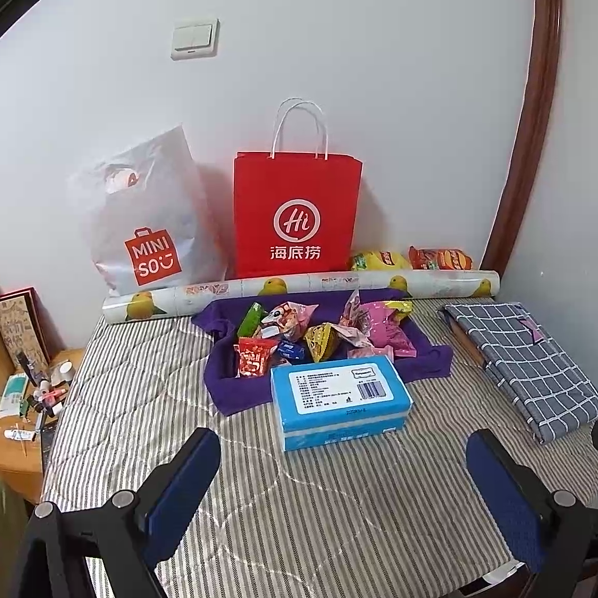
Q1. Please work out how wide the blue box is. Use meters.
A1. Maybe 0.097 m.

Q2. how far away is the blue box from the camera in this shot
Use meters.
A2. 0.355 m or so.

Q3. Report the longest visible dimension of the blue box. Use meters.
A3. Roughly 0.157 m.

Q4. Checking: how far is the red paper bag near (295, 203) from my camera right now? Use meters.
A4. Looks like 0.517 m.

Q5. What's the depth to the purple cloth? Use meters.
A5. The purple cloth sits about 0.383 m away.

